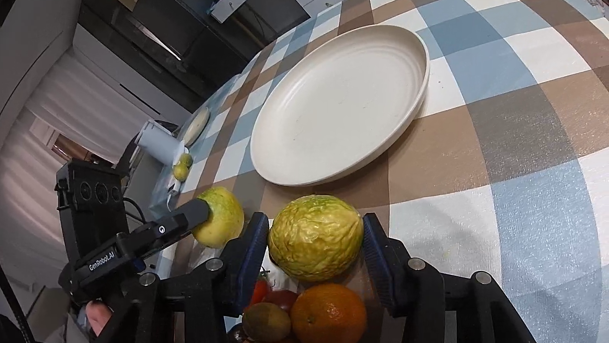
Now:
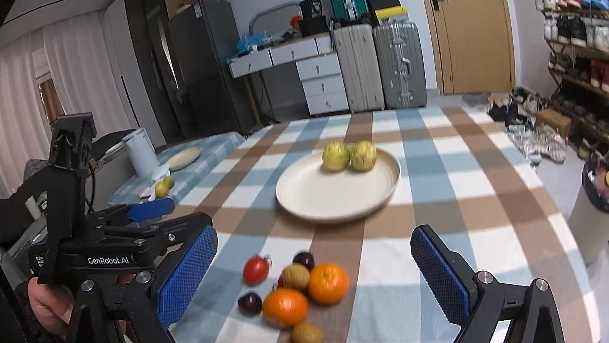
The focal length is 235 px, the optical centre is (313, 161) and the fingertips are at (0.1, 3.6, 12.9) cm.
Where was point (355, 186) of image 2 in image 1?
[364, 95]
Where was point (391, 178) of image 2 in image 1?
[416, 67]
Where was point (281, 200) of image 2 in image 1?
[260, 157]
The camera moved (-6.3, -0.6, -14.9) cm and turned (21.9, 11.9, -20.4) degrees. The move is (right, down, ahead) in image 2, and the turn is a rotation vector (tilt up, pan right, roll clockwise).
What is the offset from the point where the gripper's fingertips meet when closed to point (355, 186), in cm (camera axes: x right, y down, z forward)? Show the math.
In image 1: (364, 95)
Lens distortion: small
Corrected for the turn = (364, 95) rotated by (-21.9, -11.9, 20.4) degrees = (317, 198)
Disparity in x = 317 − 355 = -38 px
Pixels from centre = 317 − 313 = 4 px
Depth = (focal length × move right − pixels from centre × move ahead) / disparity = (235 × (-6.3) − 4 × (-14.9)) / (-38) = (-1480.5 − (-59.6)) / (-38) = -1420.9 / (-38) = 37.4 cm
Right of the camera = (x − centre x) × depth / focal length = (355 − 313) × 37.4 / 235 = 6.7 cm
Down from the camera = (y − centre y) × depth / focal length = (186 − 161) × 37.4 / 235 = 4.0 cm
From the fingertips = (right, down, depth) − fingertips = (6.7, 4.0, 37.4) − (0.1, 3.6, 12.9) = (6.6, 0.4, 24.5) cm
Between the fingers? no
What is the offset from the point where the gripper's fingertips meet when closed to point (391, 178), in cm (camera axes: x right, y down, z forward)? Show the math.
In image 1: (416, 67)
Lens distortion: too large to triangulate
Estimated depth ≈ 36.3 cm
Right of the camera ≈ 12.5 cm
Down from the camera ≈ 2.8 cm
From the fingertips = (right, down, depth) − fingertips = (12.5, 2.8, 36.3) − (0.1, 3.6, 12.9) = (12.4, -0.8, 23.4) cm
Between the fingers? no
